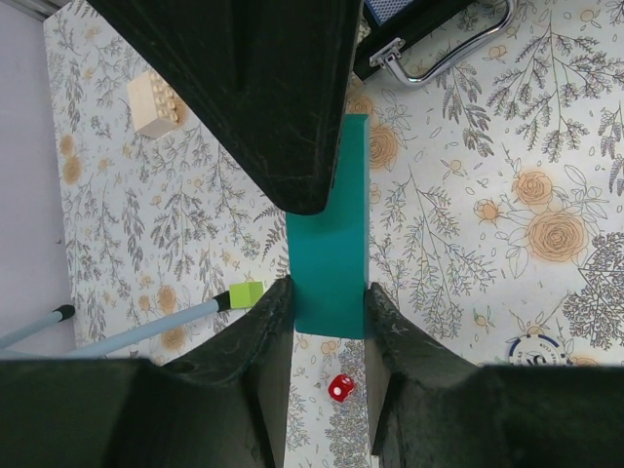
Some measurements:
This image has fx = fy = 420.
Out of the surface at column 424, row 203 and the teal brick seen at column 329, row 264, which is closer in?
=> the teal brick seen at column 329, row 264
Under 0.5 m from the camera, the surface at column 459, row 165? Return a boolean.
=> true
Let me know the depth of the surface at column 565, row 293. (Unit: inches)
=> approximately 12.2 in
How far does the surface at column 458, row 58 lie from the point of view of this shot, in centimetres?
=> approximately 35.6 cm
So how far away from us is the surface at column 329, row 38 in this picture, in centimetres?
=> approximately 7.9 cm
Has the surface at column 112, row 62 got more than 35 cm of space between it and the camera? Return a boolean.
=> true
